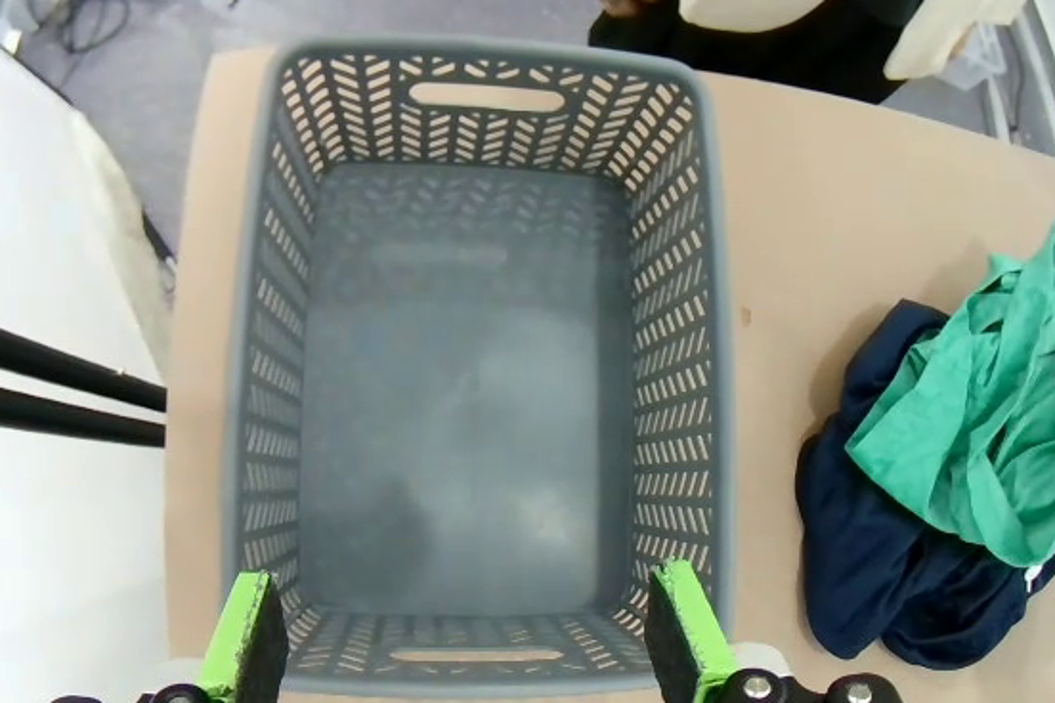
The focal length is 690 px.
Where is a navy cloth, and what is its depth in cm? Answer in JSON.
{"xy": [891, 577], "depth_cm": 39.2}
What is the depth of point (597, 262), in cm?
43.6
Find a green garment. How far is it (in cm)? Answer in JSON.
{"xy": [989, 434], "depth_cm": 36.2}
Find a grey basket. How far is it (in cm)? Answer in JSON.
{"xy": [478, 428], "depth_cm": 41.4}
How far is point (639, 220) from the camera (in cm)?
42.3
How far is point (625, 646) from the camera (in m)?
0.327
